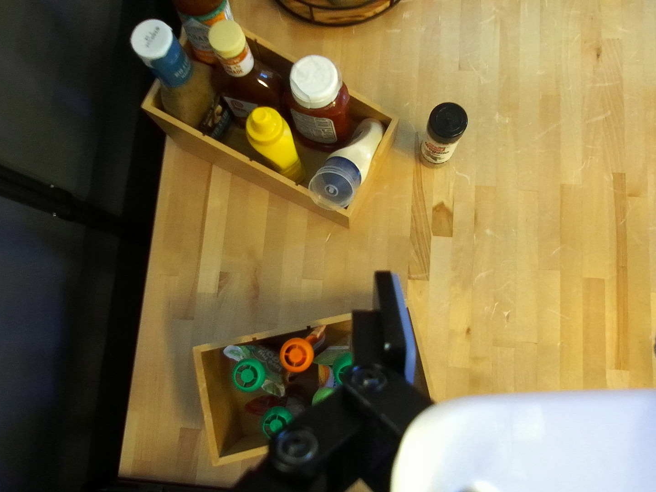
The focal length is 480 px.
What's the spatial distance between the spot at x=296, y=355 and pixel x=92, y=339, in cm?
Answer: About 49.7 cm.
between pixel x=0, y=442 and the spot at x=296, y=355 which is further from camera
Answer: Pixel x=0, y=442.
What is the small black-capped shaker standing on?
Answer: The black-capped shaker is standing on the wooden tabletop.
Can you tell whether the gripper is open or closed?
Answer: No, only part of the gripper is in view, so it isn't clear whether it is open or closed.
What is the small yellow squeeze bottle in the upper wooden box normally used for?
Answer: Squeezing mustard onto food
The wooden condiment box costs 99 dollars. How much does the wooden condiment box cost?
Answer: 99 dollars
